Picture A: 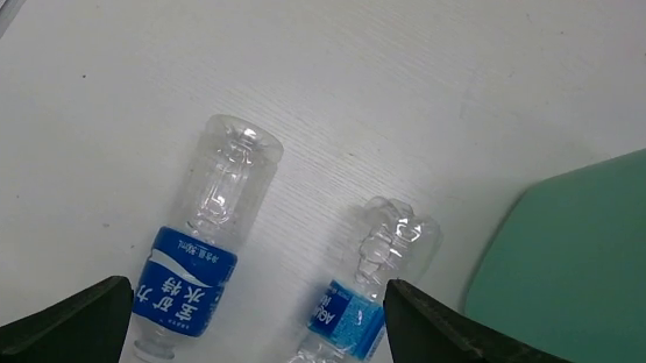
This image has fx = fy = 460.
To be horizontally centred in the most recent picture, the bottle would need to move right.
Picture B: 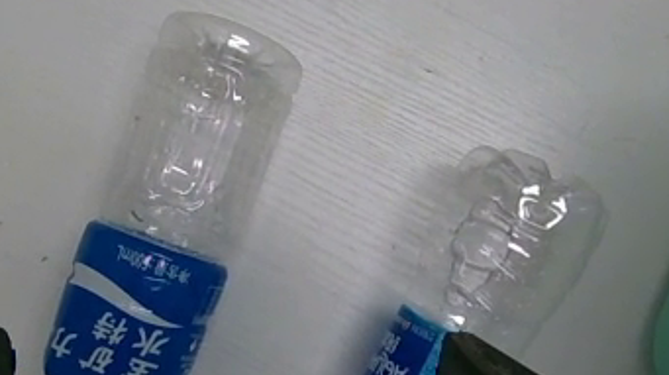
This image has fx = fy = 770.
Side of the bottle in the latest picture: left.
